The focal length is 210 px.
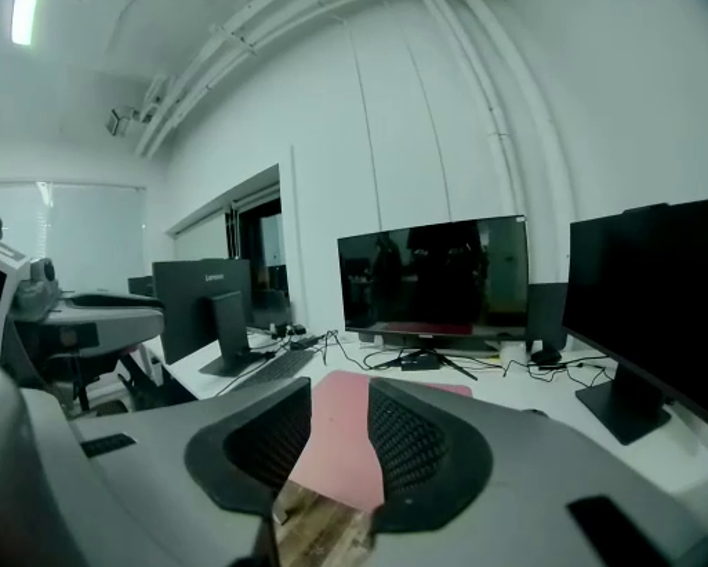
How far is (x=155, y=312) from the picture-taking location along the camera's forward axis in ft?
0.48

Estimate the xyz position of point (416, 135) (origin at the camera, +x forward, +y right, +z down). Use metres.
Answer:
(0.803, 0.289, -0.664)

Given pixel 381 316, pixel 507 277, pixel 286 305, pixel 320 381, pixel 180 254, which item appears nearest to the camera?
pixel 507 277

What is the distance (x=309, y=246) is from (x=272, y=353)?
58.1 centimetres

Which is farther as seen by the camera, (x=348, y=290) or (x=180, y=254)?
(x=180, y=254)

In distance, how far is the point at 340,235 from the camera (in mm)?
1016

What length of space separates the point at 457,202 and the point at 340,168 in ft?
1.93

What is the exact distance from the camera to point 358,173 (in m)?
0.94

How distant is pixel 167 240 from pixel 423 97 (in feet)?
10.17

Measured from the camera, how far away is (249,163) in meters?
1.24

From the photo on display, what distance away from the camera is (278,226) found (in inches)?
57.29

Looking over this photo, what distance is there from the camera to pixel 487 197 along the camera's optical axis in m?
0.73

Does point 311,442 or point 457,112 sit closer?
point 311,442

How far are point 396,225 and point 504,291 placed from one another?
51.7 centimetres

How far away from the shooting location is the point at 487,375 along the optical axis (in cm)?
55.3

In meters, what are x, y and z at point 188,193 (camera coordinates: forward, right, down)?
(1.671, -1.700, -0.917)

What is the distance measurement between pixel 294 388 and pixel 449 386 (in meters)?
0.59

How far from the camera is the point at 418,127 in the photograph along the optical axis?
790mm

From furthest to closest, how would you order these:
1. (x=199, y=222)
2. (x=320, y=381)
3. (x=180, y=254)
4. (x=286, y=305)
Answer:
1. (x=180, y=254)
2. (x=199, y=222)
3. (x=286, y=305)
4. (x=320, y=381)

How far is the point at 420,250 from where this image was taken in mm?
650

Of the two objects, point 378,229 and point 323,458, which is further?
point 378,229

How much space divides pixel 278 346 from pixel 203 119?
94.79 inches

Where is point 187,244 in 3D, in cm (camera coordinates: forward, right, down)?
(203.0, -198.4, -44.8)
